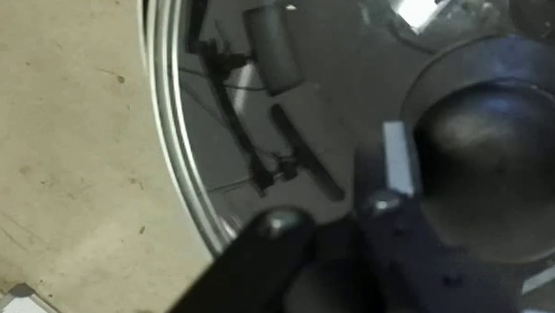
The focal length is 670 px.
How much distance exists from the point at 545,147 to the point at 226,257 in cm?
8.6

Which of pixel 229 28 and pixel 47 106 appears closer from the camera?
pixel 229 28

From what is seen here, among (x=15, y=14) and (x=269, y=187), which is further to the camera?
(x=15, y=14)

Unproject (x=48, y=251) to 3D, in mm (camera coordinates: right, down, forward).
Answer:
(-530, 216, 1707)

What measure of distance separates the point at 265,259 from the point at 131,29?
51.05 inches

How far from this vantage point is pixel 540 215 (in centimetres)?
16.0

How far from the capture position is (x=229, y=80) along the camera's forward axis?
261mm

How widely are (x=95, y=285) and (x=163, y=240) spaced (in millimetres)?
251

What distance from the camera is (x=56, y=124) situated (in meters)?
1.526

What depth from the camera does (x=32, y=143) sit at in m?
1.578

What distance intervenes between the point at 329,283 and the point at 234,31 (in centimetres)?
15.4

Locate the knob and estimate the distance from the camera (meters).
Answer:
[504,136], 0.158 meters

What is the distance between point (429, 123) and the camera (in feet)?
0.545

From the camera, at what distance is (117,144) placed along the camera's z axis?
1488 millimetres

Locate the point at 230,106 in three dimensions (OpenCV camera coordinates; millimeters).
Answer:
(-18, -20, 264)

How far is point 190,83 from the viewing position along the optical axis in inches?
10.33

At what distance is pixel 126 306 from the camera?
66.77 inches

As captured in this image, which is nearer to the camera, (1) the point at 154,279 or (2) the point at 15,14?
(2) the point at 15,14
